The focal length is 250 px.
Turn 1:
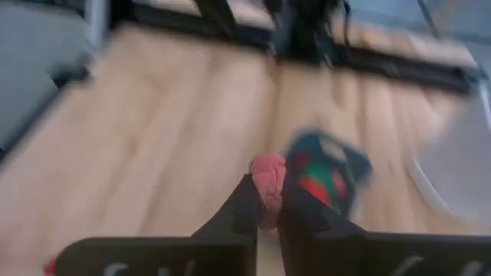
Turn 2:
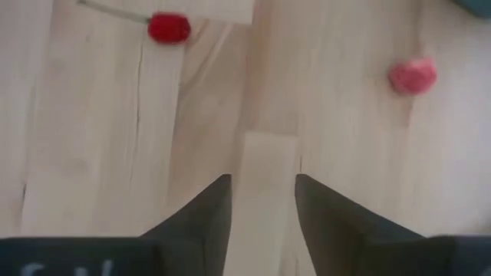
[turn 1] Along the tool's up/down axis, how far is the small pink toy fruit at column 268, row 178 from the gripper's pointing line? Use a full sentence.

In the gripper frame, the small pink toy fruit at column 268, row 178's up/down displacement from the approach line is 0.008 m up.

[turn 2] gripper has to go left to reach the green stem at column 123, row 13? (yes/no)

yes

